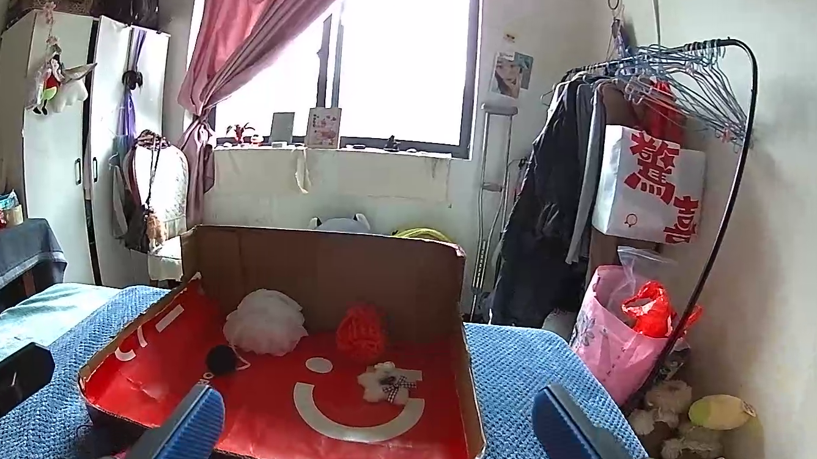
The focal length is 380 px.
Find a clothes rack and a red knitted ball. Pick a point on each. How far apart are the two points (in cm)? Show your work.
Clothes rack: pixel (642, 56), depth ≈ 78.9 cm
Red knitted ball: pixel (360, 337), depth ≈ 42.1 cm
Gap in the image plane ≈ 113.9 cm
Depth gap = 78.9 - 42.1 = 36.8 cm
Distance = √(gap in the image plane² + depth gap²) = √(113.9² + 36.8²) = 119.7 cm
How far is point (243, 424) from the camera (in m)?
0.319
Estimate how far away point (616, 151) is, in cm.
85.1
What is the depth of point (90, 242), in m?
1.478
